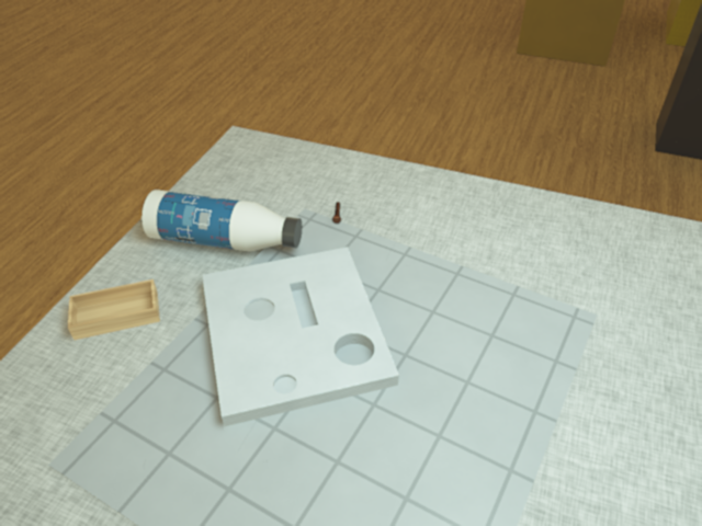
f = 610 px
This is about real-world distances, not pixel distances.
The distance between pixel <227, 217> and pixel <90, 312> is 15cm.
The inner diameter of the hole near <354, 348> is 3cm.
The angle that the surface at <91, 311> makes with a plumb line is 89 degrees.
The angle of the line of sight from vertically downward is 46 degrees.
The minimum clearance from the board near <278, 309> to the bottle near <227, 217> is 1cm.
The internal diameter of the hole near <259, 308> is 3cm.
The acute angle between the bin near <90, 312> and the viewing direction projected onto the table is 74 degrees.
